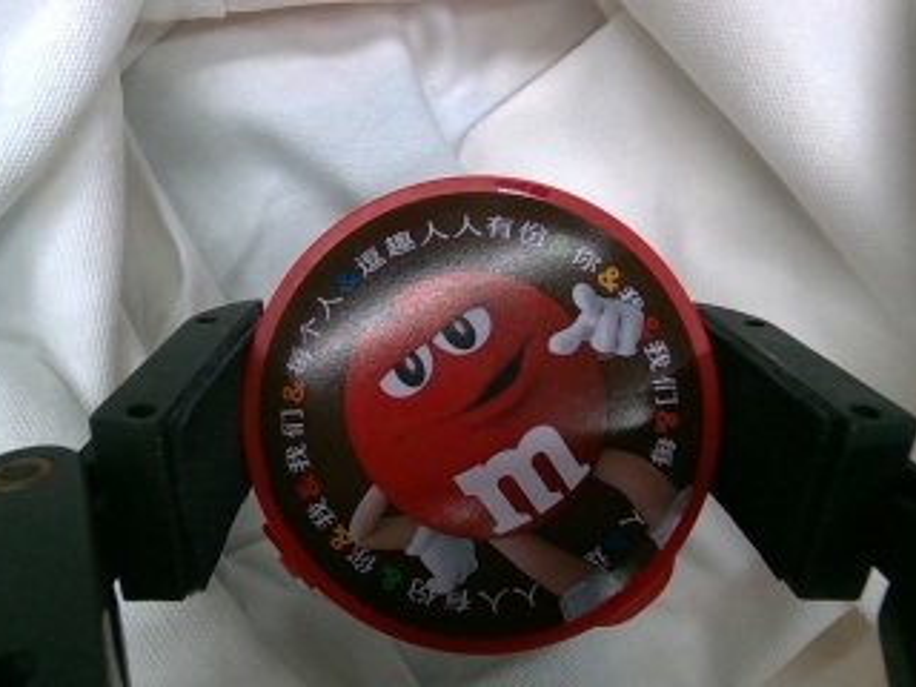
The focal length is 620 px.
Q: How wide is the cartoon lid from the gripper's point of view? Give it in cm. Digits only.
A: 6.5
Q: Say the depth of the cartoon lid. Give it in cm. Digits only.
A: 8.5
